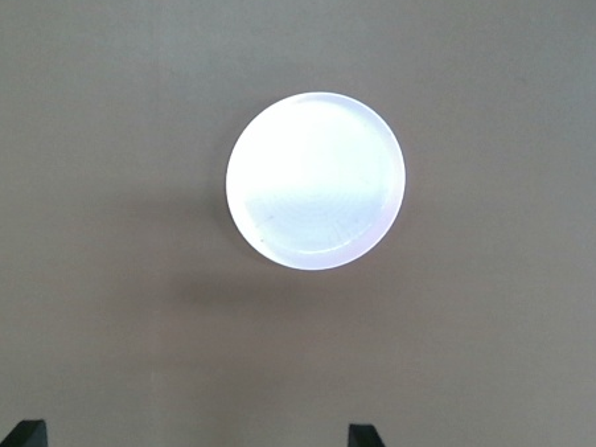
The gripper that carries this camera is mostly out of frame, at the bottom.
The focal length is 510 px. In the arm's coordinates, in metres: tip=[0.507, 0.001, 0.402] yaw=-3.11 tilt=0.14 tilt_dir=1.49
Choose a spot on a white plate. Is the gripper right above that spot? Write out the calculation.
White plate: pixel (316, 171)
Where the gripper would land: (227, 210)
Offset right in the image ≈ 0.095 m
Offset up in the image ≈ 0.042 m
Image right, in the arm's axes = (cos(yaw), sin(yaw)) = (cos(-3.11), sin(-3.11)) = (-1.000, -0.032)
Image up, in the arm's axes = (-sin(yaw), cos(yaw)) = (0.032, -1.000)
Move = offset right · image right + offset up · image up = 0.095 · (-1.000, -0.032) + 0.042 · (0.032, -1.000) = (-0.094, -0.045) m
Goal = tip + move = (0.507, 0.001) + (-0.094, -0.045) = (0.413, -0.044) m
Length of the move = √((-0.094)² + (-0.045)²) = 0.104 m
Lined up (within 0.02 m)? 0.104 ≥ 0.02, so no
